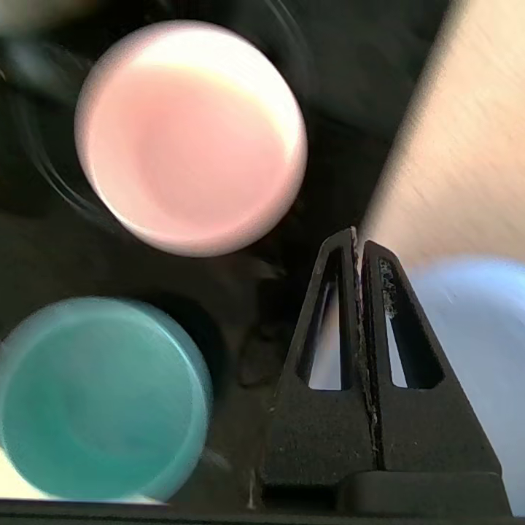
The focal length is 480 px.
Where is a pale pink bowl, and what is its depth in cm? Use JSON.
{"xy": [192, 135], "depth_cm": 29.6}
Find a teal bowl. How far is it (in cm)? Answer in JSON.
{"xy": [98, 385], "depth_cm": 29.3}
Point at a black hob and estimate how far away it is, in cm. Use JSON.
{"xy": [13, 243], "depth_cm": 30.4}
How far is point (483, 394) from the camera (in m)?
0.320
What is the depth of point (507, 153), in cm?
32.6
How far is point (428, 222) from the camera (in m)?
0.325
